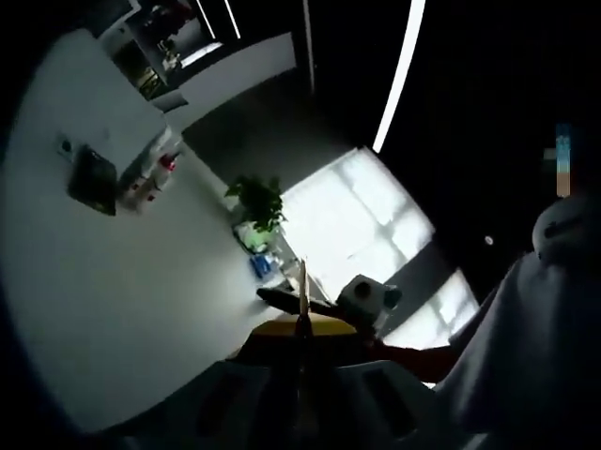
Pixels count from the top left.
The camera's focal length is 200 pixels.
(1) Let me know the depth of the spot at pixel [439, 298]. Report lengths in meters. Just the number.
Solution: 2.260
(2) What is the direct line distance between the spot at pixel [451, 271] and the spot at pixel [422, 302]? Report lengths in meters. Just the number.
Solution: 0.685
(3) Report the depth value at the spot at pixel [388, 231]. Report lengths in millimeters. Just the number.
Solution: 2570
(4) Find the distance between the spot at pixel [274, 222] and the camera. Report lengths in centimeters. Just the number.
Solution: 132.3
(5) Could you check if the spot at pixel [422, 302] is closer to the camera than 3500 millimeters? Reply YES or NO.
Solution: YES.
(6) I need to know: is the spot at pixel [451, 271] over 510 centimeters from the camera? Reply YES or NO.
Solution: NO.
